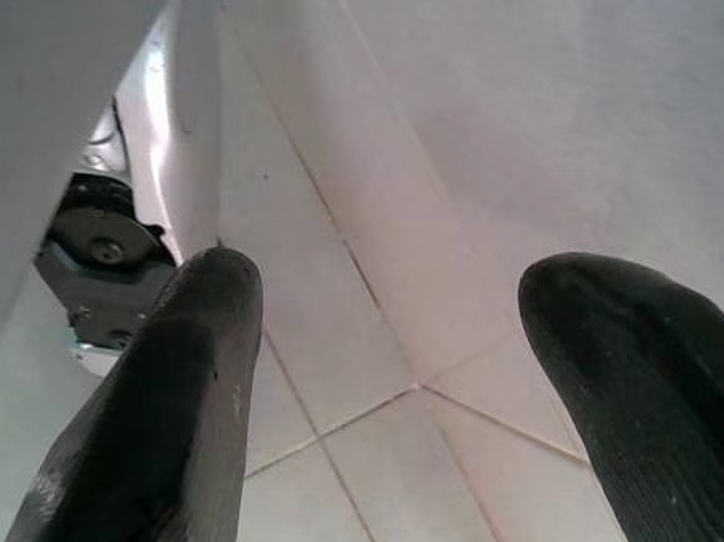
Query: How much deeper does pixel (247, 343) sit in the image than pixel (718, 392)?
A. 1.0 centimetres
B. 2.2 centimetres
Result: B
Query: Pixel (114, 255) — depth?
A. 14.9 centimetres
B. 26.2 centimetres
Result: B
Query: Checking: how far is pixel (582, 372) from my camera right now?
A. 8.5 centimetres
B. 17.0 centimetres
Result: A
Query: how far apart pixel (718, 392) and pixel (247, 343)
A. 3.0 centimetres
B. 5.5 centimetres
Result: B
